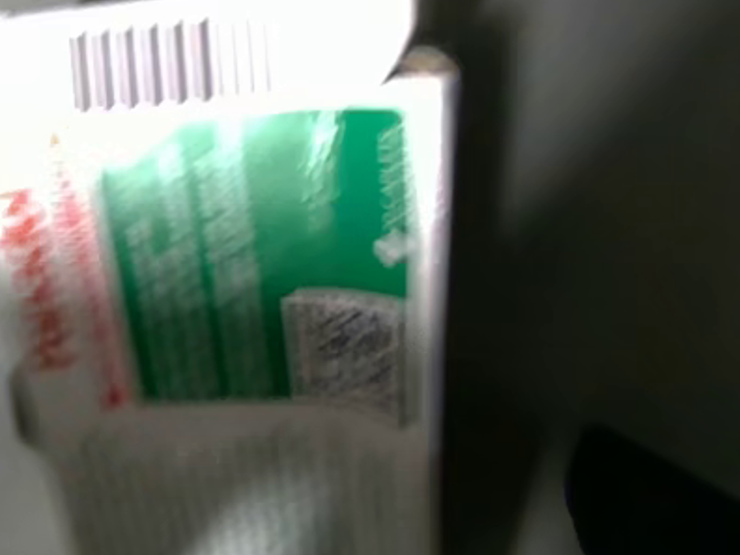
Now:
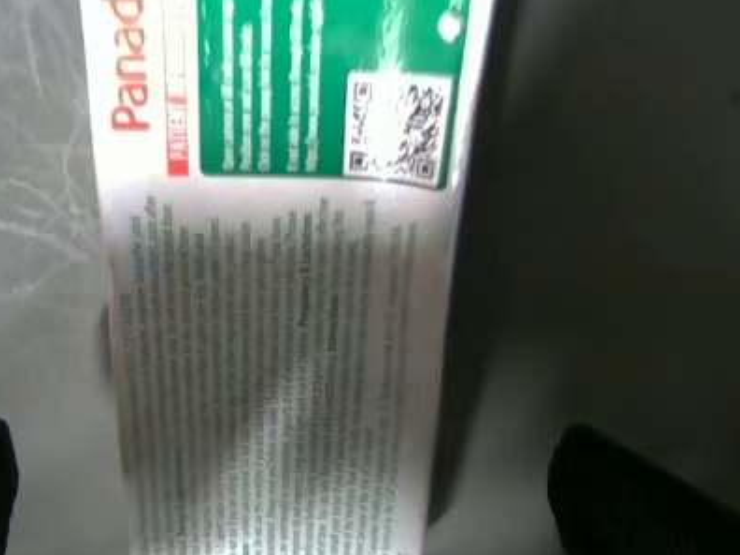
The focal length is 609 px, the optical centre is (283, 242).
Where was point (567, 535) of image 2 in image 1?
on the gripper
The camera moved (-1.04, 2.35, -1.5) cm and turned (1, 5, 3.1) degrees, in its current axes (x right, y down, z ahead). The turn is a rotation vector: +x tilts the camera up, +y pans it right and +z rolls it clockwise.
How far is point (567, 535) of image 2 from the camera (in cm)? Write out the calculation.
Same point in image 1: it moves with the camera, so can't triangulate
Estimated depth ≈ 8.9 cm
